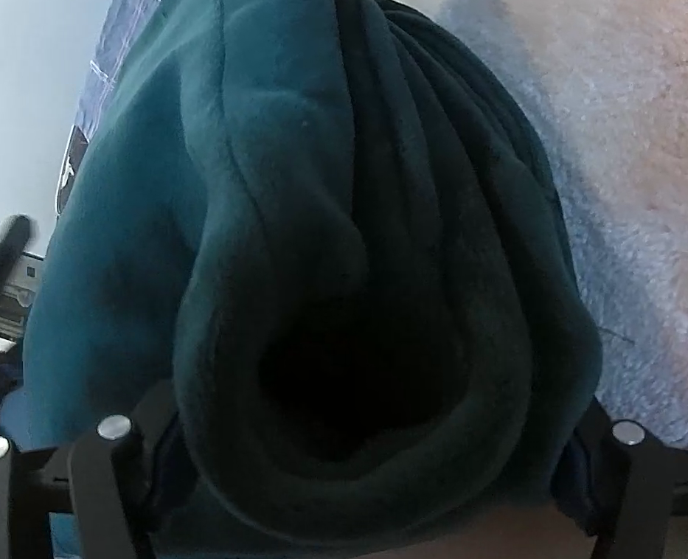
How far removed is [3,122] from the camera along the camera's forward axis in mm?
1296

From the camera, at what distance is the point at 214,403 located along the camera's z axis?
83 mm

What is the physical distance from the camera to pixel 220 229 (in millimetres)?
86

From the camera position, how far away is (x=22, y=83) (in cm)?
118.4

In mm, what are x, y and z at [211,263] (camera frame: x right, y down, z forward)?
(-25, -3, 85)

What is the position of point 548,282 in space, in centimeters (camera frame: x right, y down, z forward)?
(4.6, 0.2, 9.8)

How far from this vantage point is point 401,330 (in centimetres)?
10.2

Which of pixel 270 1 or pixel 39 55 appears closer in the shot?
pixel 270 1

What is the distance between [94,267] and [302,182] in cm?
8.4

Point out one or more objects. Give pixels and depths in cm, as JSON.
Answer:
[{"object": "green fleece", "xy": [335, 232], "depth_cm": 9.0}]

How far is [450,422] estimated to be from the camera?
0.282ft

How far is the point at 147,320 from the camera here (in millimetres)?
128

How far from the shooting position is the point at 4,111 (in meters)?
1.260

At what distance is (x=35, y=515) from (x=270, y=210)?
85mm

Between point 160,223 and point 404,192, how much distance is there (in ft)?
0.235

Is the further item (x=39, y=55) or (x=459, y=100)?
(x=39, y=55)

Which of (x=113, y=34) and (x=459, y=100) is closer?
(x=459, y=100)

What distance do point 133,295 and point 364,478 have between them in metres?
0.087
